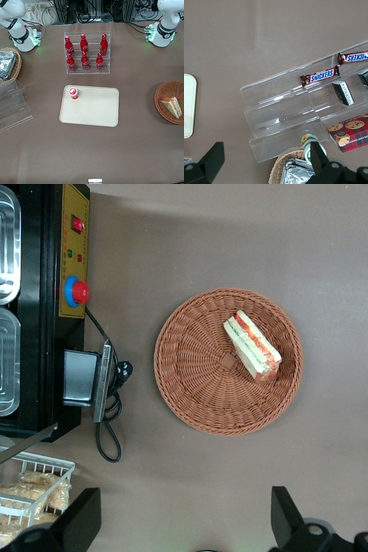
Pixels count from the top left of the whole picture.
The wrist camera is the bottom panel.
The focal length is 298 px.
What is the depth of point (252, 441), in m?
0.661
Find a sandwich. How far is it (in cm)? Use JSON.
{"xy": [252, 346], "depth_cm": 53.4}
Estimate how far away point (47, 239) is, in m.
0.476
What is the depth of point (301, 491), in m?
0.678
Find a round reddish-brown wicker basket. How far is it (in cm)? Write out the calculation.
Location: (188, 369)
Edge pixels: (153, 361), (303, 361)
Size in pixels = 303 − 153 = 150 px
Real size ≈ 29.4 cm
Depth = focal length × real size / size in pixels = 298 × 29.4 / 150 = 58.4 cm
